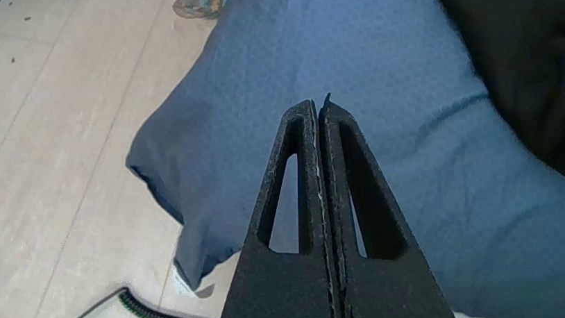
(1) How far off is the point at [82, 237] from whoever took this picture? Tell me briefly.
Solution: Maybe 1094 mm.
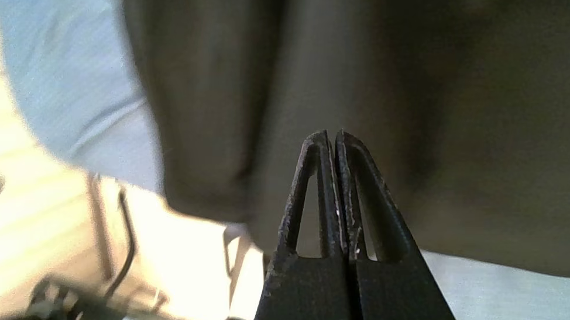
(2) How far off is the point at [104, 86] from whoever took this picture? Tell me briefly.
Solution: Maybe 420 mm.
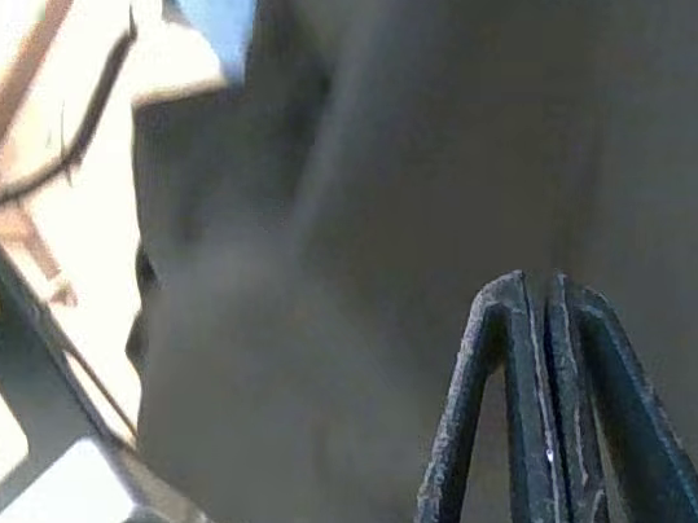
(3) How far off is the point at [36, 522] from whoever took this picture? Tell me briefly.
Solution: Maybe 525 mm.
